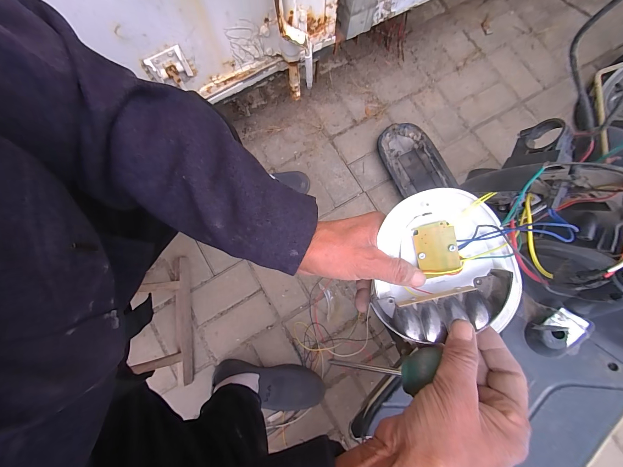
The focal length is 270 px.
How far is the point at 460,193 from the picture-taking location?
0.721ft

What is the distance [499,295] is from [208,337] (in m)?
0.717

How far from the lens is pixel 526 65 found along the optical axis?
0.907 meters

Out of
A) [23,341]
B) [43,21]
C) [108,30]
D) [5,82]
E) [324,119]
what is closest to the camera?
[23,341]

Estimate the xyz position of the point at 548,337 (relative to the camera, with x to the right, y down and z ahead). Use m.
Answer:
(0.380, 0.168, 0.435)

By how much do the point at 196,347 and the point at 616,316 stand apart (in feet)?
2.803

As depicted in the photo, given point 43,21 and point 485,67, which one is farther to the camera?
point 485,67

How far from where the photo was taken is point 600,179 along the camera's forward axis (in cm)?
19.6

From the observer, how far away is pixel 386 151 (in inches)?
31.91

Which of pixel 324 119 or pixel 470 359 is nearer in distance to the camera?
pixel 470 359

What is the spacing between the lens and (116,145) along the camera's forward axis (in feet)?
0.723

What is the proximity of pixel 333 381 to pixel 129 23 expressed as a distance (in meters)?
0.819

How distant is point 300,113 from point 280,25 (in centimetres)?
43.1

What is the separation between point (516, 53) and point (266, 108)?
0.867m

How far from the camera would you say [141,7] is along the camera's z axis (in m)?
0.363

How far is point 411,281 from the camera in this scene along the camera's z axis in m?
0.240

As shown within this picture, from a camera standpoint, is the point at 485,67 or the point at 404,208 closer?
the point at 404,208

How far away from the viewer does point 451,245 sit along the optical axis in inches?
9.34

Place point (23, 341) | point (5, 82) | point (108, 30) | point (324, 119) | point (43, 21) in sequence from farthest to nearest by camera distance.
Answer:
point (324, 119) > point (108, 30) > point (43, 21) > point (5, 82) > point (23, 341)

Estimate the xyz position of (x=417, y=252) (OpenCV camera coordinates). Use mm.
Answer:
(95, 17, 244)

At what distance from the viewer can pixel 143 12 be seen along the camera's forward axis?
36.9 centimetres

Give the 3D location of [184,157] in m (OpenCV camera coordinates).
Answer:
(-0.107, -0.064, 0.227)

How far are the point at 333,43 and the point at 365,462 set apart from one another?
2.325 feet
